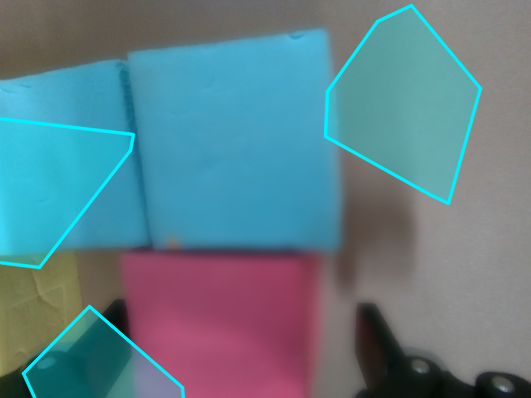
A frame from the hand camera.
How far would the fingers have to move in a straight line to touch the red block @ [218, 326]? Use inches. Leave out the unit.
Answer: 2
